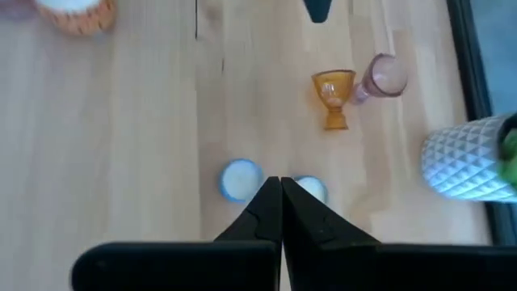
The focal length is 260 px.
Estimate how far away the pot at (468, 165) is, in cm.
39.5
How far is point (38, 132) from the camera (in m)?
0.222
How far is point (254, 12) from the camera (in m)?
0.451
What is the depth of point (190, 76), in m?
0.259
